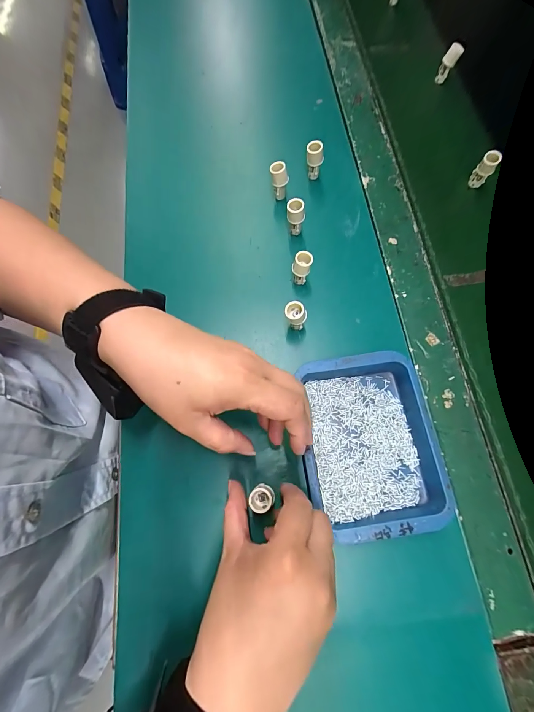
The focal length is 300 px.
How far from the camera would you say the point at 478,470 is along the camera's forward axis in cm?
29.2

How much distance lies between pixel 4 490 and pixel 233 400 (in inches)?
5.14

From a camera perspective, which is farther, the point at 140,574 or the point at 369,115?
the point at 369,115

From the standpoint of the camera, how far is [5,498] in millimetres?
163

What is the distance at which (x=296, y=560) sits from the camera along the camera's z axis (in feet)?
0.606

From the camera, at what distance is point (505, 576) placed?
0.264m

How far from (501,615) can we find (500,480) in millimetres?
108

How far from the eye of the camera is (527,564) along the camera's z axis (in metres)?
0.275

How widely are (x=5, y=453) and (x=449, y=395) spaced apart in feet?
1.185

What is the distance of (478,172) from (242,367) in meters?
0.411

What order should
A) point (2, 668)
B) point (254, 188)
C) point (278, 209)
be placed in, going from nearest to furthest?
point (2, 668) < point (278, 209) < point (254, 188)

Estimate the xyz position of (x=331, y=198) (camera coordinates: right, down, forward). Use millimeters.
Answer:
(84, -205, 398)

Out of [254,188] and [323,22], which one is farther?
[254,188]

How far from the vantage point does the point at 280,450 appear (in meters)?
0.301

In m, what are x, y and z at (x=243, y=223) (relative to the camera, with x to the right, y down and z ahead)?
(-0.095, -0.547, 1.261)

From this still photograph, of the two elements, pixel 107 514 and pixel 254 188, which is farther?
pixel 254 188

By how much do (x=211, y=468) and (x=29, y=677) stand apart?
0.172m

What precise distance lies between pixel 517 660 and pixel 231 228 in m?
1.417

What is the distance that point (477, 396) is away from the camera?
31.8 centimetres

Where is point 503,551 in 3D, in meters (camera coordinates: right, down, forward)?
(0.210, 0.173, 0.270)

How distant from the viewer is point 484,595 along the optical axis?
0.260 meters

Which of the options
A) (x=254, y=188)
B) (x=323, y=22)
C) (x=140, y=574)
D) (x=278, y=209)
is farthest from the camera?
(x=254, y=188)

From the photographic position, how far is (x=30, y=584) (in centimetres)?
17.4
